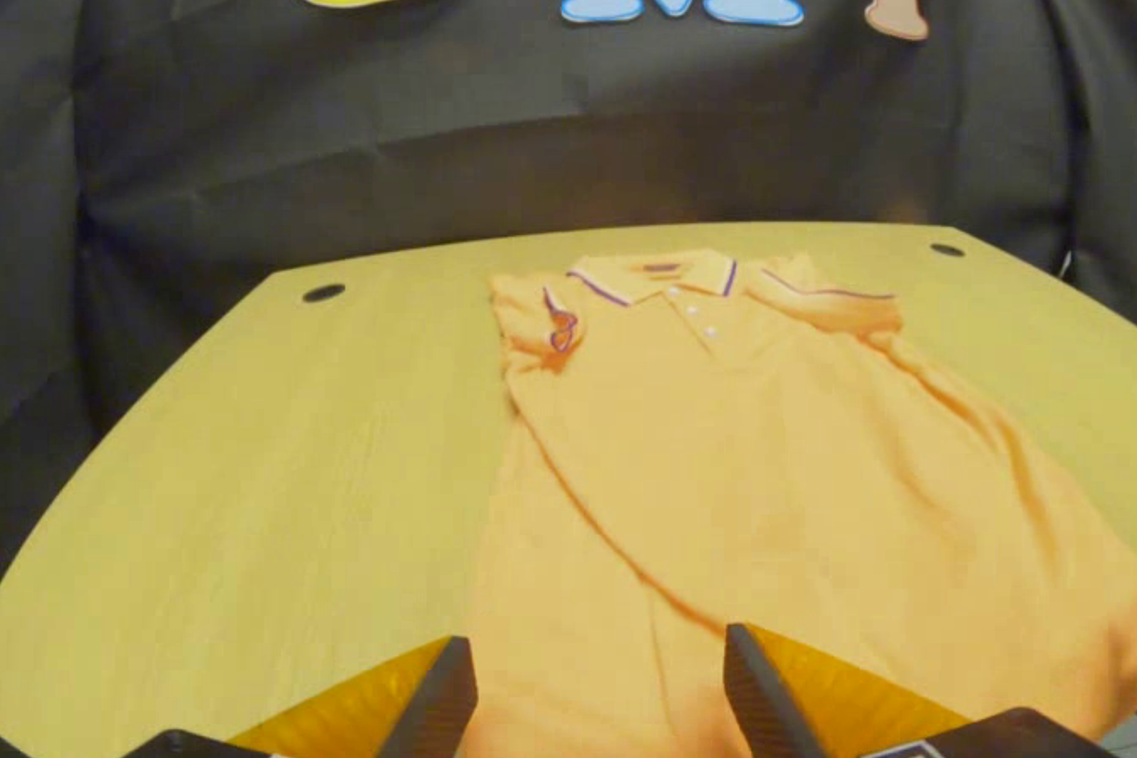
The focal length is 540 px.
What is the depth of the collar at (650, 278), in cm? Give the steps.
Physical size ≈ 16.7 cm
Edge pixels: (585, 283), (735, 272)
Size in pixels = sqrt((735 - 585)^2 + (283 - 272)^2) = 150 px
Distance from the camera = focal length * physical size / size in pixels = 540 * 16.7 / 150 = 60.1 cm
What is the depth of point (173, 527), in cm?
27.8
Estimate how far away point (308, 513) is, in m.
0.29
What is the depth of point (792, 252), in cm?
65.9
